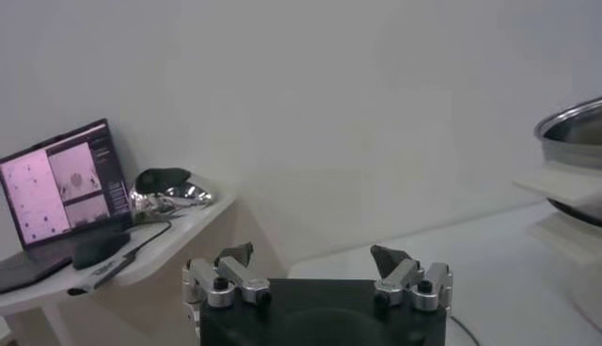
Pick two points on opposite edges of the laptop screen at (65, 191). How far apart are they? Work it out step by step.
Actual size ≈ 23.1 cm
Edges: (49, 139), (77, 227)
Size in the image = √((77 − 49)² + (227 − 139)²) = 92 px
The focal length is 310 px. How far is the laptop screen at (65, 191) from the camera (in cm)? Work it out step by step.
Distance from the camera = focal length × actual size / size in the image = 310 × 23.1 / 92 = 77.8 cm
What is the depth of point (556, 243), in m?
0.29
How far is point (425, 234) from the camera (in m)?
0.65
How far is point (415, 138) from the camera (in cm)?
63.7
